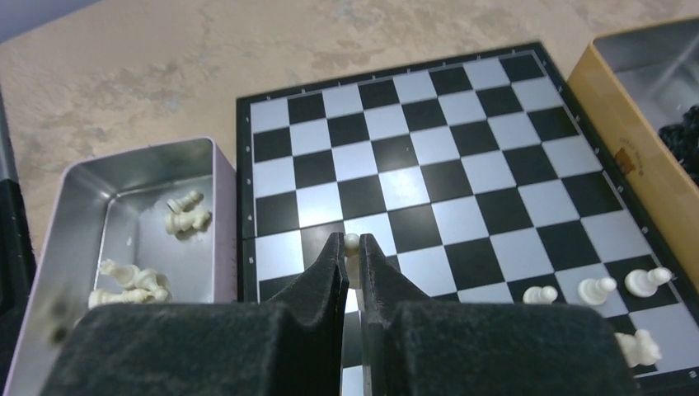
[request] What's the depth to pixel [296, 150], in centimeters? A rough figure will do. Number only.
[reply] 29
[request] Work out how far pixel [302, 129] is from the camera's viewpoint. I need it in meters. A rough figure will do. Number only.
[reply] 0.30
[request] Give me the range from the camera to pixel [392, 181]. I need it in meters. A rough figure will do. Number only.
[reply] 0.27
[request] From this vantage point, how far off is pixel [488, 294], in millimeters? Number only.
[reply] 221
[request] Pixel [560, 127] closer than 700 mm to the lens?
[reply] Yes
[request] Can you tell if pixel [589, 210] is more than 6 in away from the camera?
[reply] Yes
